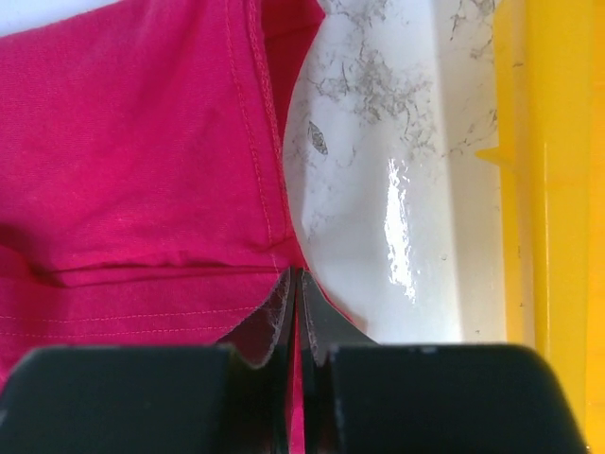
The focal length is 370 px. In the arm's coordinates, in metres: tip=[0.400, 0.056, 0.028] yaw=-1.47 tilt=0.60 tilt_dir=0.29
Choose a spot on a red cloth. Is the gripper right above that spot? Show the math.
Red cloth: at (147, 232)
Where the gripper would land: (299, 269)
Offset right in the image ≈ -0.062 m
Offset up in the image ≈ 0.017 m
Image right, in the arm's axes = (cos(yaw), sin(yaw)) = (cos(-1.47), sin(-1.47)) = (0.101, -0.995)
Image up, in the arm's axes = (-sin(yaw), cos(yaw)) = (0.995, 0.101)
Move = offset right · image right + offset up · image up = -0.062 · (0.101, -0.995) + 0.017 · (0.995, 0.101) = (0.011, 0.063) m
Goal = tip + move = (0.400, 0.056) + (0.011, 0.063) = (0.411, 0.119) m
Distance to move = √(0.011² + 0.063²) = 0.064 m
Lined up (within 0.02 m)? 0.064 ≥ 0.02, so no
